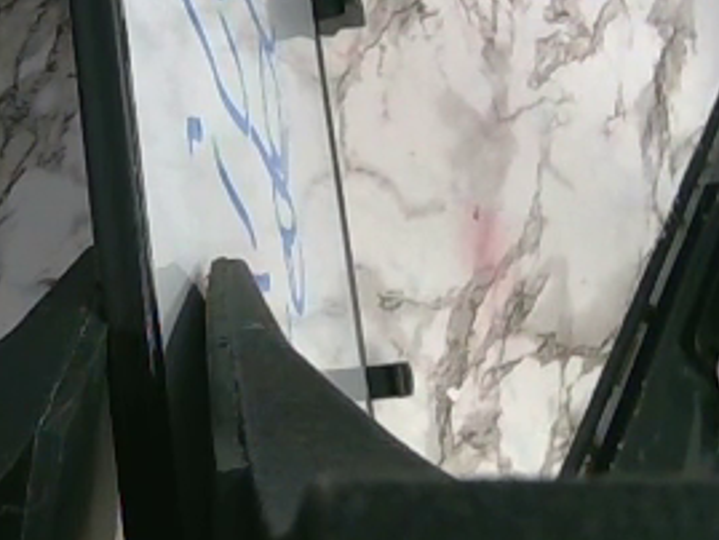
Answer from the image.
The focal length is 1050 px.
Pick the farther one: the surface at <281, 439> or the surface at <634, 121>.
(A) the surface at <634, 121>
(B) the surface at <281, 439>
(A) the surface at <634, 121>
Given the surface at <469, 113> and the surface at <140, 453>, return the one closer to the camera.
(A) the surface at <469, 113>
(B) the surface at <140, 453>
(B) the surface at <140, 453>
For this image, is the camera closer to the surface at <701, 343> or not, when compared with the surface at <356, 177>?
(A) Yes
(B) No
(B) No
Please give distance of the surface at <153, 233> from the surface at <634, 121>.
(A) 968mm
(B) 498mm
(B) 498mm
Distance of the surface at <153, 233> from the lens?
(A) 241mm
(B) 344mm
(C) 119mm
(D) 170mm
(C) 119mm
What's the 3D distance the surface at <469, 113> to the surface at <140, 453>?
(A) 401mm
(B) 871mm
(C) 272mm
(D) 591mm
(A) 401mm
